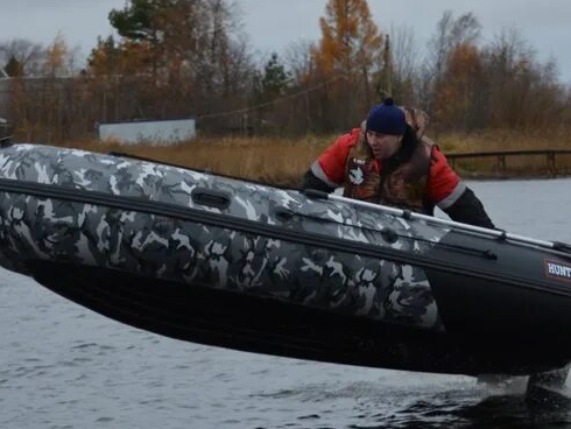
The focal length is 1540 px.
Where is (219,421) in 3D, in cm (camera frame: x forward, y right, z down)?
(976, -42, 131)

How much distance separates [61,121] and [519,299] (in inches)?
1910

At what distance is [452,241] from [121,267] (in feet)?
6.14

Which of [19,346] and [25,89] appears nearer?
[19,346]

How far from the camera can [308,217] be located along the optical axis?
8.21m

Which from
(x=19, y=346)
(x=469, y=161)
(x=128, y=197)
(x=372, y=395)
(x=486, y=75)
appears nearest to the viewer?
(x=128, y=197)

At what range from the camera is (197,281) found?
8064 millimetres

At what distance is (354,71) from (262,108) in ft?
26.6

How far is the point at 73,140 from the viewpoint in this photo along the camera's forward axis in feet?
149

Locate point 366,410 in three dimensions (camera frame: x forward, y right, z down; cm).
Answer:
(994, 52, 127)

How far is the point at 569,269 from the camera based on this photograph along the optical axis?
8.84 meters

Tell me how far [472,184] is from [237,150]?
1209cm

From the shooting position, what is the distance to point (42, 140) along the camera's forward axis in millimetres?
44818

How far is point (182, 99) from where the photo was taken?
77.8m

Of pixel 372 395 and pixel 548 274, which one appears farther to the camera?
pixel 372 395

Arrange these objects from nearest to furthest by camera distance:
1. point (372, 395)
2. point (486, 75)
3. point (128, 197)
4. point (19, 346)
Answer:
point (128, 197), point (372, 395), point (19, 346), point (486, 75)

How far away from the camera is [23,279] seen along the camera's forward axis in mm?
20972

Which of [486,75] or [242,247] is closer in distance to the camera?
[242,247]

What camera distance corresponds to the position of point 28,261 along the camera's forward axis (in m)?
8.08

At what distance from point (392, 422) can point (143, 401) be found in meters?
1.94

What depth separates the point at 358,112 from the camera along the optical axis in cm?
6382

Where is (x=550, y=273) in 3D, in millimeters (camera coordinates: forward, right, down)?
(8763, 1516, 336)

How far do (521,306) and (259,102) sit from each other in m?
66.2
